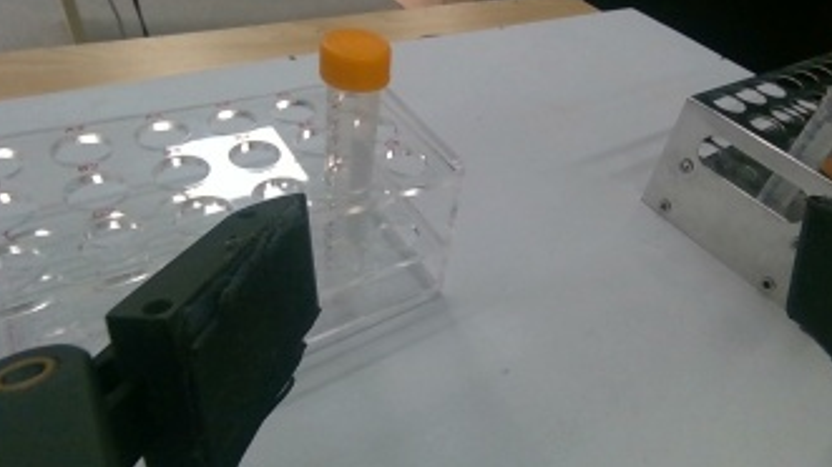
Prompt: I'm curious how wide the orange cap @ <355, 51> is. Say it as you would aloud.
Response: two centimetres

Prompt: i need the depth for the perforated metal rack @ <740, 121>
Say it as you would aloud.
Response: twenty-eight centimetres

Prompt: I'd like the distance from the camera to the orange cap @ <355, 51>. Say it as you would aloud.
Response: sixteen centimetres

